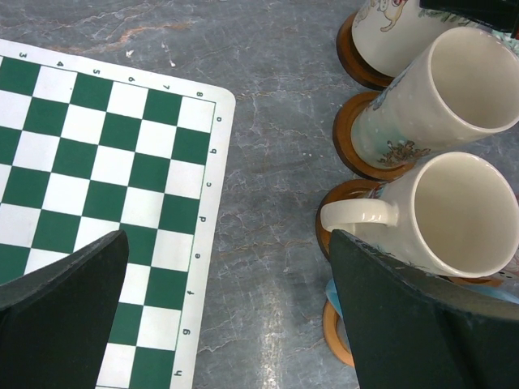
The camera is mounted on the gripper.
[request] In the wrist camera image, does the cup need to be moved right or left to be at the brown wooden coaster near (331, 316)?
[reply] Left
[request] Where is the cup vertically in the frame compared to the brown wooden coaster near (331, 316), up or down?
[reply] Up
